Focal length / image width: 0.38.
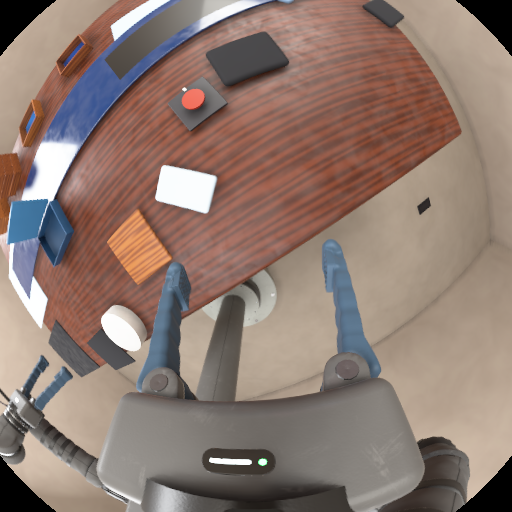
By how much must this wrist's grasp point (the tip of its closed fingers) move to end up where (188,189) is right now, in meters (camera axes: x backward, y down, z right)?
(-0.166, -0.135, -0.126)

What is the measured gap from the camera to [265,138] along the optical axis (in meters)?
0.318

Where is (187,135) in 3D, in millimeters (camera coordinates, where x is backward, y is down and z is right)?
(-315, -235, -133)

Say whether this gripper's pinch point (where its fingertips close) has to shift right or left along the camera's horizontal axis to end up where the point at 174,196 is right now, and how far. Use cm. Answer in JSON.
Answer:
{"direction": "left", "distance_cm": 15.6}

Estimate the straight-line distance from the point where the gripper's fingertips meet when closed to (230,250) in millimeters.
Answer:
230

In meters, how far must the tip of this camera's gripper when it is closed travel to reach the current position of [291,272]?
1.086

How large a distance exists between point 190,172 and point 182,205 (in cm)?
6.6

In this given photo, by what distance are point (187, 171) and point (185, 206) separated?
0.068 meters

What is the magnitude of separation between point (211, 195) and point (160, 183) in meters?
0.110

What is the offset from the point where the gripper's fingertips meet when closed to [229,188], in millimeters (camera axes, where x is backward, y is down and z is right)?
(-178, -137, -48)

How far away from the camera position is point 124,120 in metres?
0.292

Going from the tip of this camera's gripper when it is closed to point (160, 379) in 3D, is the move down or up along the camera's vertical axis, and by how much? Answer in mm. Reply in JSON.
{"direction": "down", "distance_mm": 43}

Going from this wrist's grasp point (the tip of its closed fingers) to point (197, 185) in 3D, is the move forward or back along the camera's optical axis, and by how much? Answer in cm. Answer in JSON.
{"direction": "forward", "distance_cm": 16.3}

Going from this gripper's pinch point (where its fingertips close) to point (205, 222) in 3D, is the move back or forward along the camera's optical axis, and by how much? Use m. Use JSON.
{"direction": "forward", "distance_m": 0.203}

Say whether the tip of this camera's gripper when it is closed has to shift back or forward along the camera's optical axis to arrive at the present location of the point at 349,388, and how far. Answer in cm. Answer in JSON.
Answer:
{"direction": "back", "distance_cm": 13.1}

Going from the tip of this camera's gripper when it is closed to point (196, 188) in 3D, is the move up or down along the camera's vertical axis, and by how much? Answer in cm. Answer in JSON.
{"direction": "up", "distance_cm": 13.6}

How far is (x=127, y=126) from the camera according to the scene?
298 millimetres

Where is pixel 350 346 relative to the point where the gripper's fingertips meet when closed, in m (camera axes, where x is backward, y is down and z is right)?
(0.106, 0.030, 0.043)

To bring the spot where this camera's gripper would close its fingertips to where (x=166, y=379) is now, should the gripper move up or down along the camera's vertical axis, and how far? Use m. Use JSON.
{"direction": "down", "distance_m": 0.043}

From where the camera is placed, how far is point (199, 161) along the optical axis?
1.099 feet
